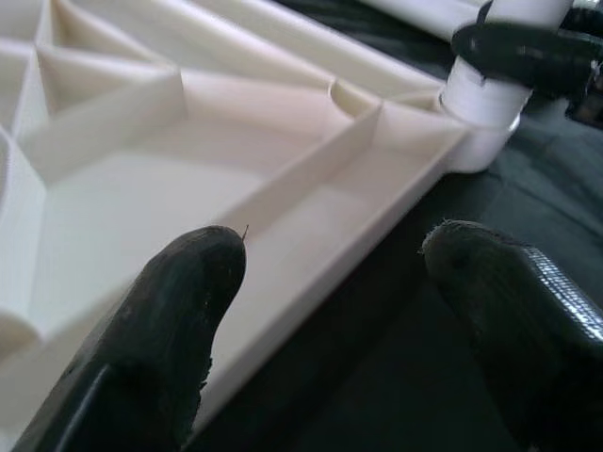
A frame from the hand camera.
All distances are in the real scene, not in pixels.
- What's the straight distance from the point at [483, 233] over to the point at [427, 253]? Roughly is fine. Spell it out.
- nineteen millimetres
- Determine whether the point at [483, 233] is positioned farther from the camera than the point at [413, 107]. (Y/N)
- N
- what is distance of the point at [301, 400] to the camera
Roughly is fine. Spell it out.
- one hundred sixty-six millimetres
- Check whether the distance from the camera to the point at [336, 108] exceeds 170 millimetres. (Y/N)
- Y
